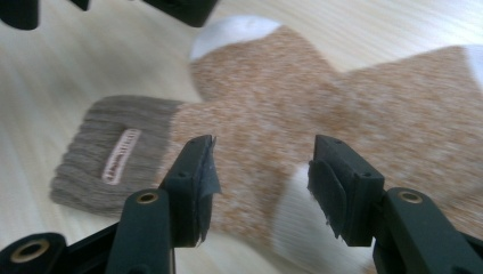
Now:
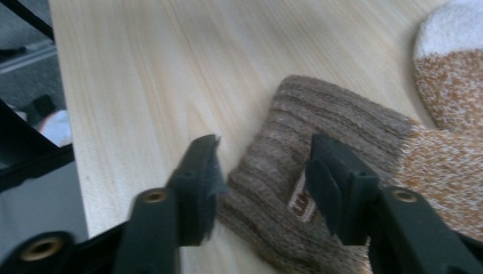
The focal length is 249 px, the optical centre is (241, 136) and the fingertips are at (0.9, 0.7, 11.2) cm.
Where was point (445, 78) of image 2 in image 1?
[203, 70]
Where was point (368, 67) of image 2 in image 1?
[168, 78]
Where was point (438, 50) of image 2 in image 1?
[197, 56]
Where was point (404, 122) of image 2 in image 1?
[172, 105]
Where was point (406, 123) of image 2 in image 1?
[173, 105]
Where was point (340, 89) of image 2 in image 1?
[134, 97]
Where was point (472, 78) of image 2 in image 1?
[217, 67]
